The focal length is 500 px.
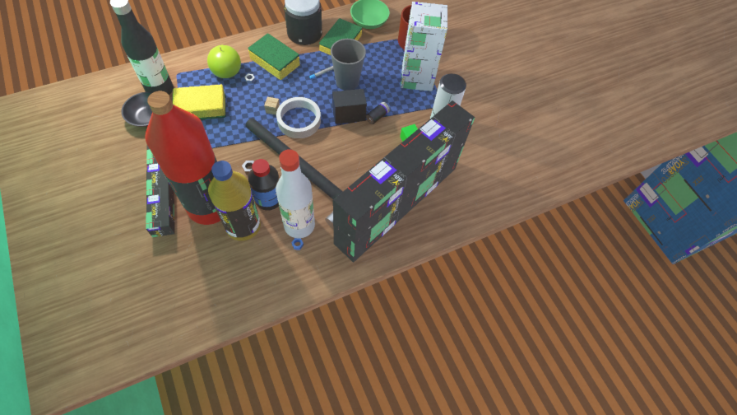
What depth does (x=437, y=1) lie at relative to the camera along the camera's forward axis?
1285mm

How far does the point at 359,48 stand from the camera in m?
1.078

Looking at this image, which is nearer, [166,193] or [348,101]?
[166,193]

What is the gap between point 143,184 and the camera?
985 mm

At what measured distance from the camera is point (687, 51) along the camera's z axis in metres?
1.247

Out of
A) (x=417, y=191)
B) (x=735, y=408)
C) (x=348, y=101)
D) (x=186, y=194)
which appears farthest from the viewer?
(x=735, y=408)

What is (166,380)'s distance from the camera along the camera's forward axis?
1510 millimetres

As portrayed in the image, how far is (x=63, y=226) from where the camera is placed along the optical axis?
933 mm

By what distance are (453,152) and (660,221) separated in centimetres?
121.0

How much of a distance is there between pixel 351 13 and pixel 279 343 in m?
1.009

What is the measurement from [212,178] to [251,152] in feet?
0.655

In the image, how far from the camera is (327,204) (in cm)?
98.6

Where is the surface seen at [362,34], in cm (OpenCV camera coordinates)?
(-1.5, -42.2, 121.3)

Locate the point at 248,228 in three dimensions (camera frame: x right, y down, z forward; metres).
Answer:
(-0.219, 0.038, 0.908)

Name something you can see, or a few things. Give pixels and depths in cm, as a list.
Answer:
- block [271, 105]: 106.1 cm
- sponge [340, 33]: 117.3 cm
- box [399, 181]: 81.5 cm

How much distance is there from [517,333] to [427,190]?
2.874 ft

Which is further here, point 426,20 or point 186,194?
point 426,20

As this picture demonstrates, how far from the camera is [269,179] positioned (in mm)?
898
